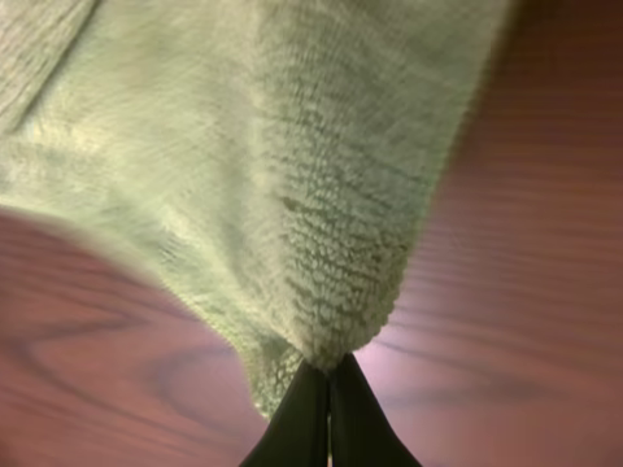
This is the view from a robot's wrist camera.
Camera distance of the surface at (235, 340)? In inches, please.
~8.1 inches
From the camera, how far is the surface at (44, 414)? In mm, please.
~281 millimeters
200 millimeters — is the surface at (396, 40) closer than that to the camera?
Yes
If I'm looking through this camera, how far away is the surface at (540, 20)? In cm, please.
~13.4 centimeters
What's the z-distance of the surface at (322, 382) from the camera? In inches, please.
~3.1 inches
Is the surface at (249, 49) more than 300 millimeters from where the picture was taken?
No
